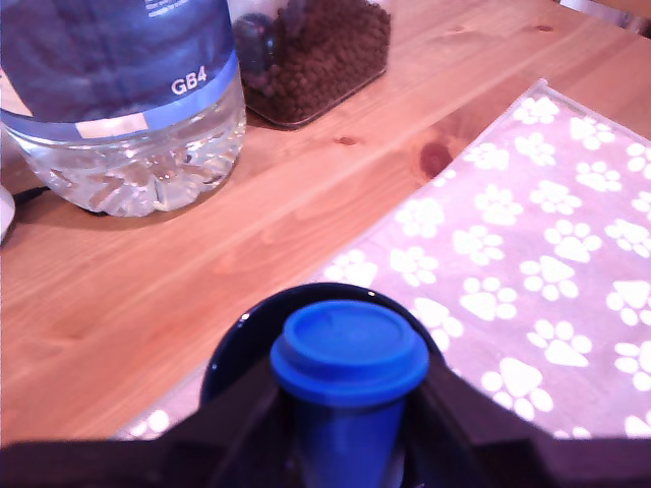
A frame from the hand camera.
Question: How far back from the lens is pixel x=590, y=363? Say it as you would aloud.
Answer: Ten inches

Question: For pixel x=287, y=25 and pixel x=253, y=409, how much farther from the camera is the first? Say it as you would aloud.
Answer: Ten inches

Question: How much distance separates the camera from pixel x=649, y=215? Say it as you would aloud.
Answer: Twelve inches

Question: What's the depth of pixel x=99, y=431 in this frame? Say it as you would aloud.
Answer: Nine inches

Question: Given 23 inches, is pixel x=115, y=96 nearer the camera than that? (yes/no)
Answer: Yes

